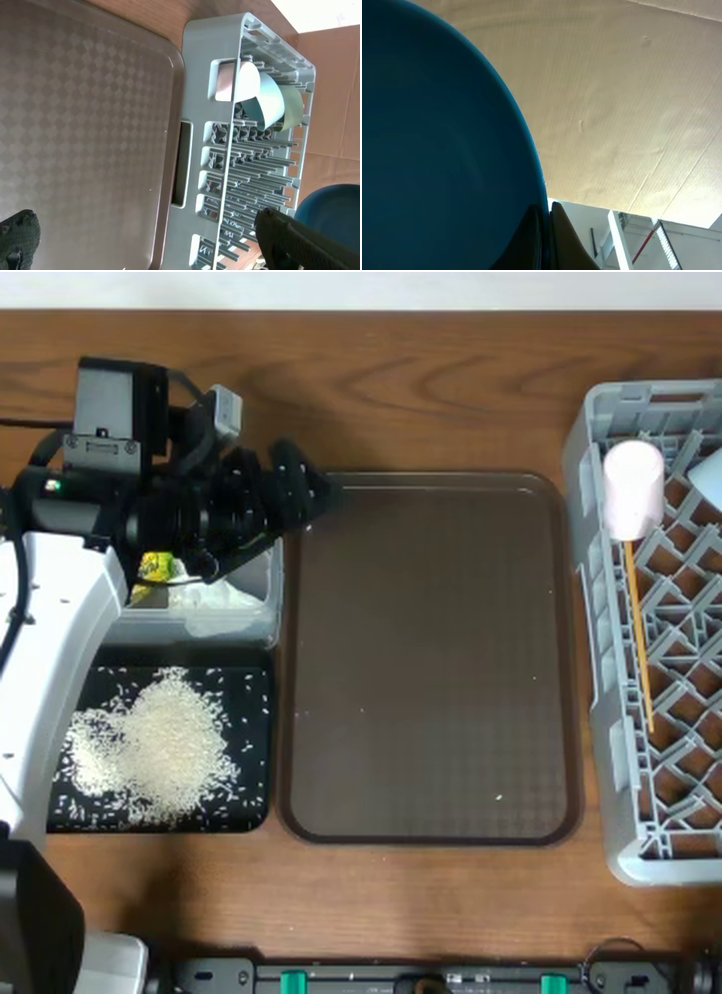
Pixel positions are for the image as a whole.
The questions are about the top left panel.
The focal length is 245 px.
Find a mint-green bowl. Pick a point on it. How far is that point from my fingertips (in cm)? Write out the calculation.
Where the fingertips would meet: at (142, 221), depth ≈ 9.5 cm
Mint-green bowl: at (293, 111), depth ≈ 54.7 cm
Forward = object depth - fingertip depth = 54.7 - 9.5 = 45.2 cm
Right of the fingertips ≈ 33.6 cm
Down from the fingertips ≈ -8.9 cm
Straight-line distance = √(forward² + right² + down²) = √(45.2² + 33.6² + (-8.9)²) = 57.0 cm
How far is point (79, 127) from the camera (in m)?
0.297
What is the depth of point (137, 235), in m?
0.393
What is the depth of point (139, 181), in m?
0.382
